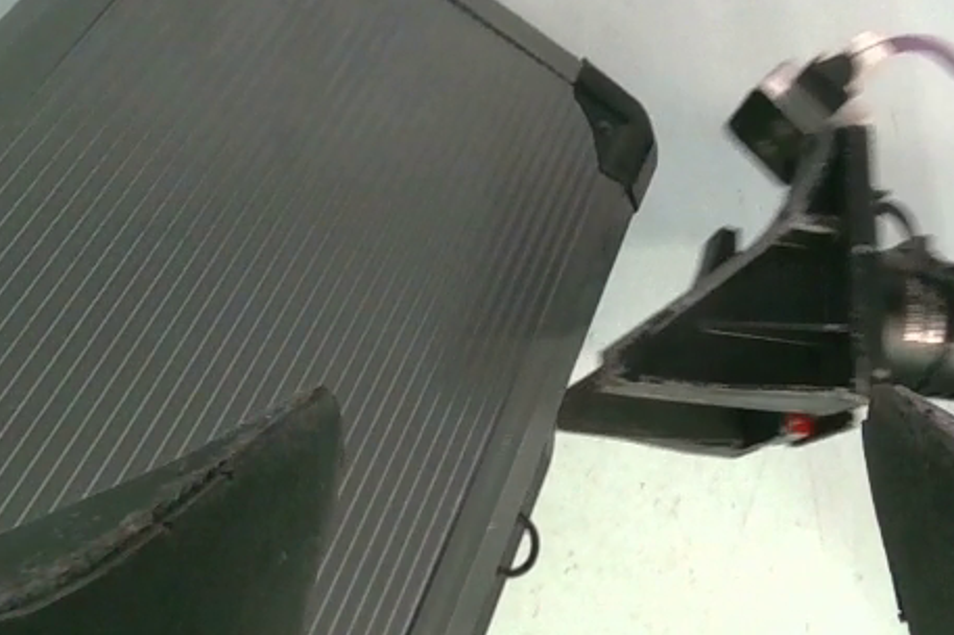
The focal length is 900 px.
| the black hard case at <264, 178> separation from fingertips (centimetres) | 17.5 |
